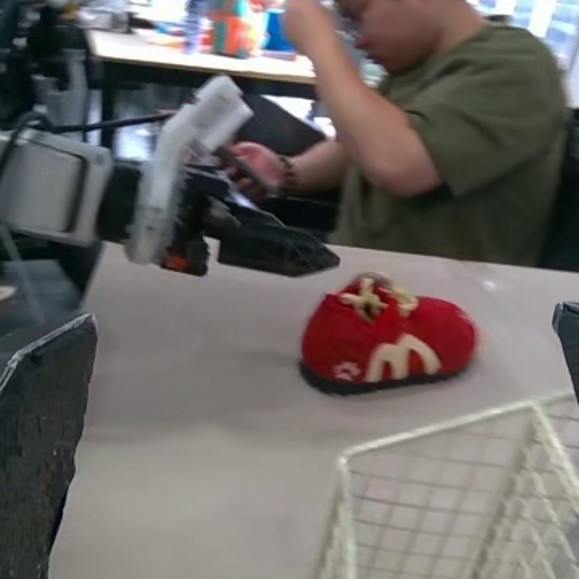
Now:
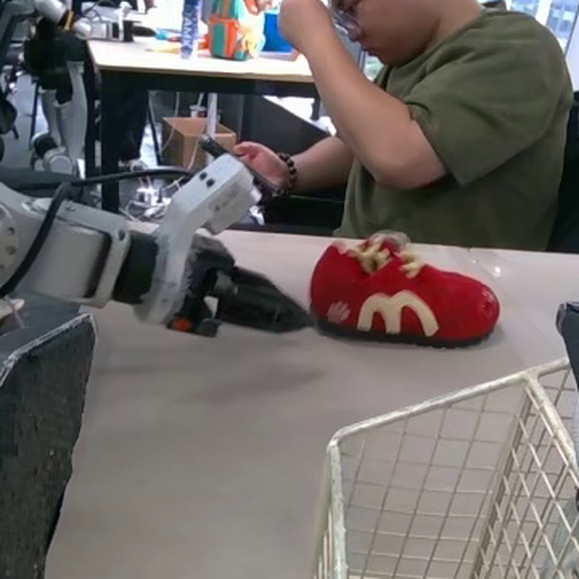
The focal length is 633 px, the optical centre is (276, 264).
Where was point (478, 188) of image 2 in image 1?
[474, 201]
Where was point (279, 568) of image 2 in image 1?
[276, 574]
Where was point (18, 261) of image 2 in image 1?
moved
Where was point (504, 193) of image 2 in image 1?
[499, 207]
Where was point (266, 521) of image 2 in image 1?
[264, 527]
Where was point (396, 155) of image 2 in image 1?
[394, 162]
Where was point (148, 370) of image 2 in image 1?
[150, 372]
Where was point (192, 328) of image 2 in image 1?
moved
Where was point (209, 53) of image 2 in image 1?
[211, 50]
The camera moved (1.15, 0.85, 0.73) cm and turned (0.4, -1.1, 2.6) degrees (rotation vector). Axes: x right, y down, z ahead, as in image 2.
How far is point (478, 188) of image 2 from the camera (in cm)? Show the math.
In image 1: (474, 201)
Lens distortion: small
With the camera's turn undone = (474, 201) rotated by (-0.4, 1.1, -2.6) degrees = (484, 196)
Parallax in y = 196 - 188 = 8 px, too small to triangulate
Estimated depth: about 87.1 cm
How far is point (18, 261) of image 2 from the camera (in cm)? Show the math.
In image 1: it moved, so can't triangulate
Estimated depth: about 37.3 cm
